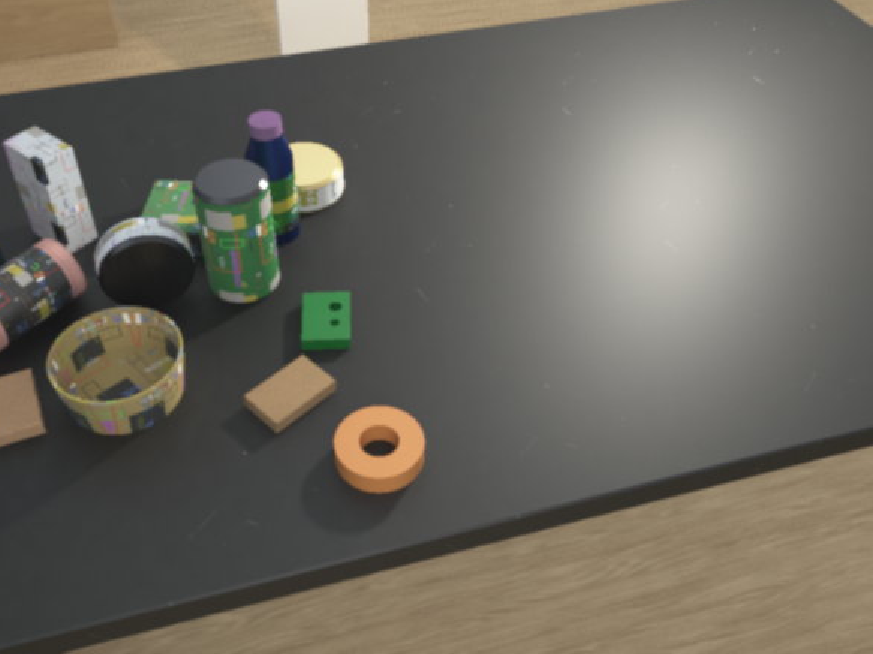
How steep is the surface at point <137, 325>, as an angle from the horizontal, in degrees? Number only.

83

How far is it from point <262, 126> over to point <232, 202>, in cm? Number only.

10

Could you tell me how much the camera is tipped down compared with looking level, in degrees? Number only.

45

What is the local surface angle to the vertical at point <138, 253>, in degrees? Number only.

0

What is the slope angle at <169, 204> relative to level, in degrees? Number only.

0

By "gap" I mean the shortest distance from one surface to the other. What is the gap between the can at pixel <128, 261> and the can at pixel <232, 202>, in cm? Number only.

1

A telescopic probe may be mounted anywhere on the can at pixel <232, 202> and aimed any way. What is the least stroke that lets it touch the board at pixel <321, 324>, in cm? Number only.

3

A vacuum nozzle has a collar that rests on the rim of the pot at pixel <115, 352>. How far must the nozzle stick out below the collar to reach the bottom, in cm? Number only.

4

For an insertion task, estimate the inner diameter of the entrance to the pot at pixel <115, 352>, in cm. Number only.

10

